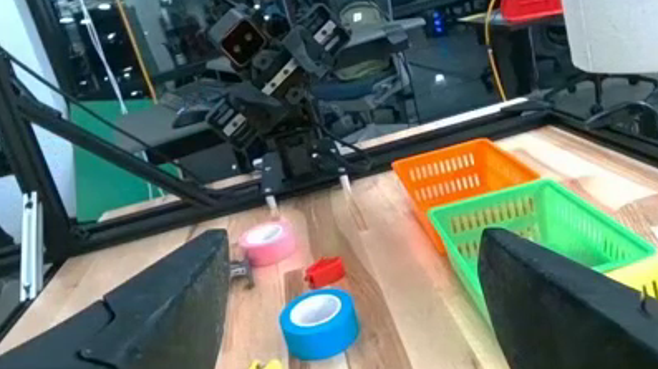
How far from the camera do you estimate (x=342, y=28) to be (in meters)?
0.604

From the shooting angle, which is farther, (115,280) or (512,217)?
(115,280)

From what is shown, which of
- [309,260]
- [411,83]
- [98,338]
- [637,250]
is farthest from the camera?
[411,83]

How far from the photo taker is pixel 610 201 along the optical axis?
52.9 cm

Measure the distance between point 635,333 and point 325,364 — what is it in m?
0.363

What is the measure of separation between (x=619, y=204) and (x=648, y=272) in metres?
0.215

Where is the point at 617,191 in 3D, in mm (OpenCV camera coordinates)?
(289, 6, 546)

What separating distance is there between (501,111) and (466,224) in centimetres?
41.8

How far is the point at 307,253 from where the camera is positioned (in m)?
0.589

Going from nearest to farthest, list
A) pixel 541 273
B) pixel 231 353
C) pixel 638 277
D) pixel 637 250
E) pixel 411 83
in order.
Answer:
pixel 541 273
pixel 638 277
pixel 637 250
pixel 231 353
pixel 411 83

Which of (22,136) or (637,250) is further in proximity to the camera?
(22,136)

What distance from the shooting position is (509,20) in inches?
93.45

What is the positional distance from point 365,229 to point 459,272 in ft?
0.605

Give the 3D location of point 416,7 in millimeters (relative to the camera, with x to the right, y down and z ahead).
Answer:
(591, -1199, 3578)

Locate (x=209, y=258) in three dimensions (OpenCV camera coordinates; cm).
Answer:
(-2.0, 1.2, 9.1)

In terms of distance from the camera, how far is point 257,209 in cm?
75.3

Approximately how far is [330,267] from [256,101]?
193mm

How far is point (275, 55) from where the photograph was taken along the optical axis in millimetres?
590

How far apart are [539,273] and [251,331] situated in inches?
16.48

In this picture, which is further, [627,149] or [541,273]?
[627,149]

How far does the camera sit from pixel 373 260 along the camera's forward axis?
53.7 centimetres

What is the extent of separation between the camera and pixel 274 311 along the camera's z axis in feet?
1.625

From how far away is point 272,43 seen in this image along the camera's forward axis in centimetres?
59.0
